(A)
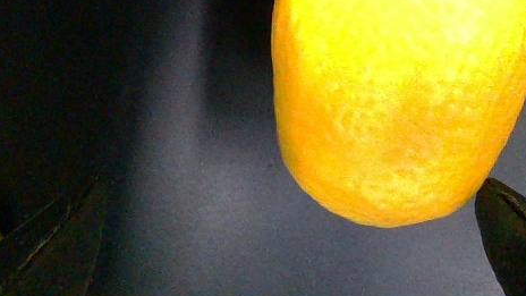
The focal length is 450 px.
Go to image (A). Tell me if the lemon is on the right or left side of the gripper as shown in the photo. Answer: Right
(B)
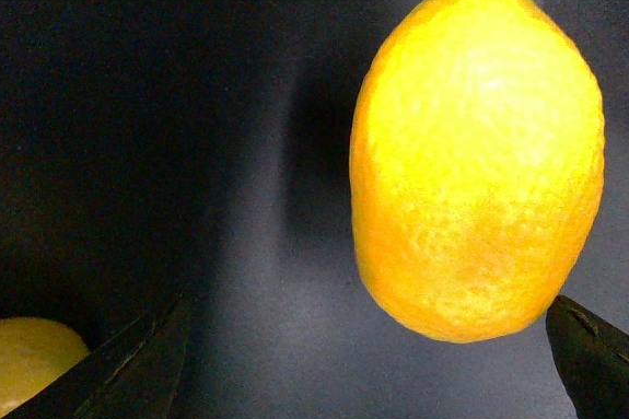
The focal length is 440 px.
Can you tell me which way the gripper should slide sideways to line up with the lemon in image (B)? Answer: Right
